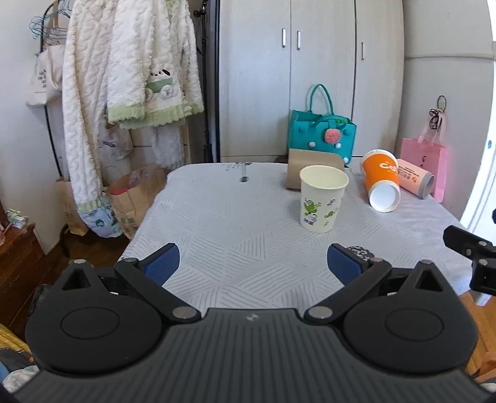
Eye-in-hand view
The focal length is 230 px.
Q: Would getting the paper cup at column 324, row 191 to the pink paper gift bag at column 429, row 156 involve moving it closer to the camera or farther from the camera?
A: farther
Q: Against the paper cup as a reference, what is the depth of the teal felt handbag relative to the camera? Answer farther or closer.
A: farther
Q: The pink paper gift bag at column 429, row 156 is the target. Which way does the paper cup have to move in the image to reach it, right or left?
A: right
